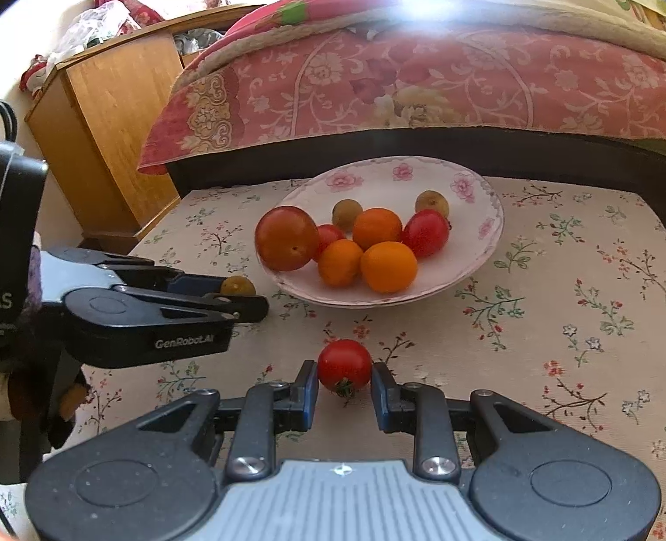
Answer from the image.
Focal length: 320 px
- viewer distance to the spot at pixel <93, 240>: 0.929 m
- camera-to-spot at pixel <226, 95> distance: 0.354 m
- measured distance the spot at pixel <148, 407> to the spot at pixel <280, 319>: 0.117 m
